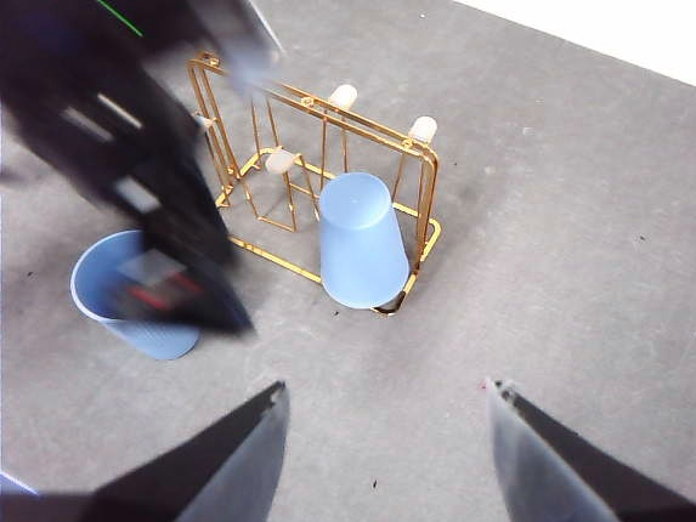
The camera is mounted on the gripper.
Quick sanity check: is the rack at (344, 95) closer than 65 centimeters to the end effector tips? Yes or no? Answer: Yes.
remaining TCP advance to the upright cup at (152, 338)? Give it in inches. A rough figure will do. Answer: 11 inches.
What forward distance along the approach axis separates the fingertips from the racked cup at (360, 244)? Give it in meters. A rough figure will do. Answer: 0.29 meters.
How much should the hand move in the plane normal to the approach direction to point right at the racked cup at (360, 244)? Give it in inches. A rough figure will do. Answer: Left: 1 inch, down: 2 inches.
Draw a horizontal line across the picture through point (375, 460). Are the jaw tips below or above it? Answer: The jaw tips appear above point (375, 460) in the picture.
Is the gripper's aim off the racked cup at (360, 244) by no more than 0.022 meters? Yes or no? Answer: No.
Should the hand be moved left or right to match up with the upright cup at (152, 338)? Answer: Left.
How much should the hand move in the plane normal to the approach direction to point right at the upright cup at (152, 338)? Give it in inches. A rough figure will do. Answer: Left: 8 inches, down: 5 inches.
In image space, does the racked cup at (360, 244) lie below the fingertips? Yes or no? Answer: No.
